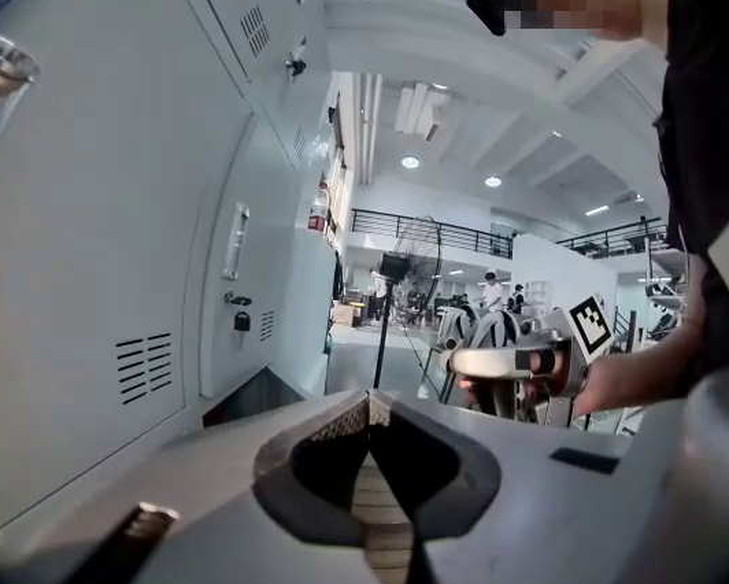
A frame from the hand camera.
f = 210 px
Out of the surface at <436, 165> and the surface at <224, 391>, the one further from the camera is the surface at <436, 165>.
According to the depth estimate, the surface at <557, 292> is 14.0 ft from the camera.
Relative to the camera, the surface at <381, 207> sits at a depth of 19.6 ft.
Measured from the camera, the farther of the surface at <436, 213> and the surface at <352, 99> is the surface at <436, 213>.
